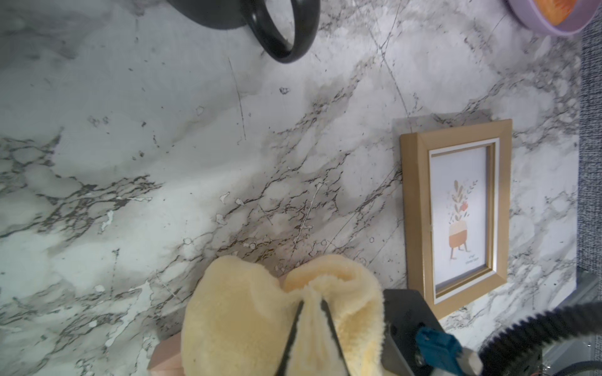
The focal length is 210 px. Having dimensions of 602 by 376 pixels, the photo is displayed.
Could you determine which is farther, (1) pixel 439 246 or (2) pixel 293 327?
(1) pixel 439 246

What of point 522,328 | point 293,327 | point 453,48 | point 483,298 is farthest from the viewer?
point 483,298

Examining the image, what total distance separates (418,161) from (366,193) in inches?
2.13

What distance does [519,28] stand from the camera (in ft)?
0.801

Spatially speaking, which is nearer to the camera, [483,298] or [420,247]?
[420,247]

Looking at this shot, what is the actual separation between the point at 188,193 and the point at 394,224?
0.192 metres

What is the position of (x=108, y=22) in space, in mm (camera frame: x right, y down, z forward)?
(-114, -91, 122)

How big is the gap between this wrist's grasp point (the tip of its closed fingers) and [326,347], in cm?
2.8

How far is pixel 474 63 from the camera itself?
22.7 centimetres

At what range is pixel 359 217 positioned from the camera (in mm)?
203

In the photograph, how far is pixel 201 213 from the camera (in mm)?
151

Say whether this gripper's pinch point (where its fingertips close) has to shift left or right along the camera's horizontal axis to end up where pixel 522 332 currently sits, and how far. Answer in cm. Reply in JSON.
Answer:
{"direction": "right", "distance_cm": 9.9}

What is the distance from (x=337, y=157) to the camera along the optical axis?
0.608ft

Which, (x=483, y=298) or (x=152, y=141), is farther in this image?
(x=483, y=298)

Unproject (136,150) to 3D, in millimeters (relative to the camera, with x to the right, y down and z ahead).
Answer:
(-108, -24, 133)

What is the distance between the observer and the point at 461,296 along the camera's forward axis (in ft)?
0.816

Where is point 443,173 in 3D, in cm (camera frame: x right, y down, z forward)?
(14.6, -1.8, 22.6)

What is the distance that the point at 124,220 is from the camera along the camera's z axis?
0.136 metres

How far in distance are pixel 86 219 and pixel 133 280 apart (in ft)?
0.152

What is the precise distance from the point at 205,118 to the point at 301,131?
70 mm

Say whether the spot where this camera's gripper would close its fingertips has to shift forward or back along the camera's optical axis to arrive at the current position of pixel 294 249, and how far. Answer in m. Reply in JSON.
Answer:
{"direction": "forward", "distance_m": 0.088}

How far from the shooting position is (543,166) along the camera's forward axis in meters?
0.303

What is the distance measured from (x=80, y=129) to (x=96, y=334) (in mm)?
124

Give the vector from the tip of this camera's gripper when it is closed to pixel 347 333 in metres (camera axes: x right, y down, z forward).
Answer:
(0.019, 0.013, 0.006)

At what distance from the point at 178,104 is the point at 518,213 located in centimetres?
42.3

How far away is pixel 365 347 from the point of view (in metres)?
0.101

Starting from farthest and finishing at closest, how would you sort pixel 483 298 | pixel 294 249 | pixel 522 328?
1. pixel 483 298
2. pixel 294 249
3. pixel 522 328
